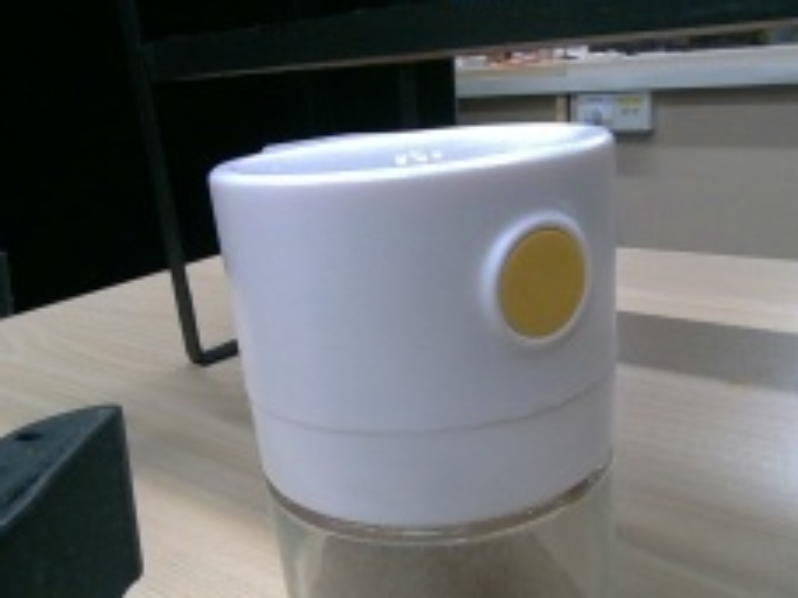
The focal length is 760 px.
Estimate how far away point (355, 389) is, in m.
0.10
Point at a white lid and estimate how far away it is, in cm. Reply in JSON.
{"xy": [418, 246], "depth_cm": 8.6}
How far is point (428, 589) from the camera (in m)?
0.11
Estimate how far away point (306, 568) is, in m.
0.12
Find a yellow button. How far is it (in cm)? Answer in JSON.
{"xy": [540, 281], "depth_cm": 9.1}
